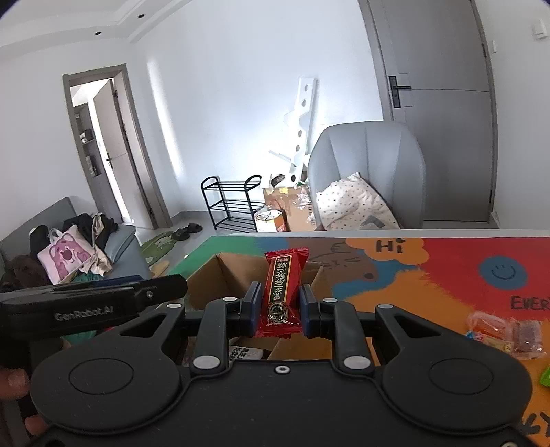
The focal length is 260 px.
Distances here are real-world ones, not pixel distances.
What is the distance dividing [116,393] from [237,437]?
28 mm

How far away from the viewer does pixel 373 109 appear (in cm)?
163.3

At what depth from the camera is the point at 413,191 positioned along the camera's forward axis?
0.86m

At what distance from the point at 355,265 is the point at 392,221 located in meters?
0.59

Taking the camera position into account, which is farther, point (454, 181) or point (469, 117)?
point (454, 181)

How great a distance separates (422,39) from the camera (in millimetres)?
1208

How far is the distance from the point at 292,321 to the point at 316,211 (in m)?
0.91

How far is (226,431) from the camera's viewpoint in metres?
0.04

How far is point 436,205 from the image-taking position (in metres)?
1.76

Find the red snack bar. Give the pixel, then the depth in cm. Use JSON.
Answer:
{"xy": [280, 292], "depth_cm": 12.9}

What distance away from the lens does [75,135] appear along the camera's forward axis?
68.95 inches

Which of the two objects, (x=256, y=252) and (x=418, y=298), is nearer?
(x=418, y=298)

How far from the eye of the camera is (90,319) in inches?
3.80

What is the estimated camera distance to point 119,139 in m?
2.49

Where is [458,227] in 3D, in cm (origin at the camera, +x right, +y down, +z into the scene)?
(142.3, 0.7, 172.5)

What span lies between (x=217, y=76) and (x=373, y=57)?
1.35 metres

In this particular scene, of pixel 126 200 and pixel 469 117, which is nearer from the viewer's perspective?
pixel 469 117

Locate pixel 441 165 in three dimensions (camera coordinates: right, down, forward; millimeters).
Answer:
(1178, -457, 1599)
